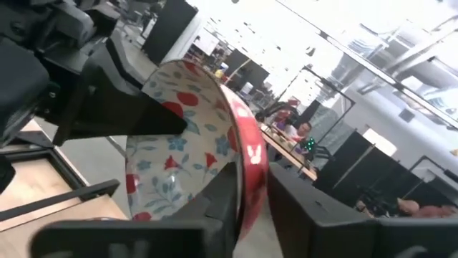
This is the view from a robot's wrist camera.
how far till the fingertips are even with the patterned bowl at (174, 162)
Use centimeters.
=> 6.2 cm
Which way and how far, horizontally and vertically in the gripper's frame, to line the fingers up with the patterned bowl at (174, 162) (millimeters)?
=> 53 mm left; 30 mm down
